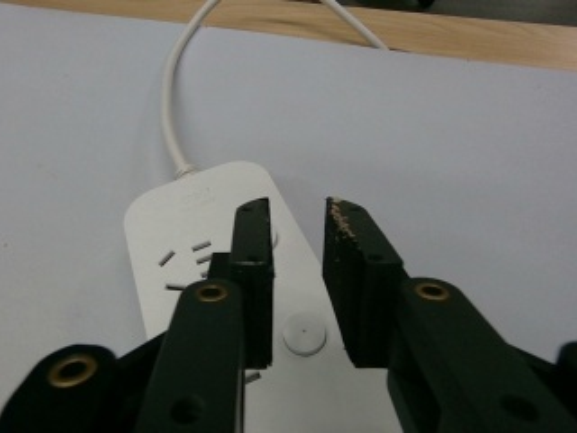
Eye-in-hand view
Depth estimate for the spot at pixel [35, 118], please. 27.0cm
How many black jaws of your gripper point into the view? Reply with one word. Two
Which is the more distant of the spot at pixel [35, 31] and the strip @ [181, 235]? the spot at pixel [35, 31]
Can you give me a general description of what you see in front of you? A white power strip with rounded corners lies on a pale, plain surface, with its white cord leading away toward the top of the view. My black gripper is open in front of it and hides part of it. A tan edge runs along the far side of the surface.
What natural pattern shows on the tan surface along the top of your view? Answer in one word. Woodgrain
how far away is the spot at pixel [192, 27] from the camera in this shot 32.1cm
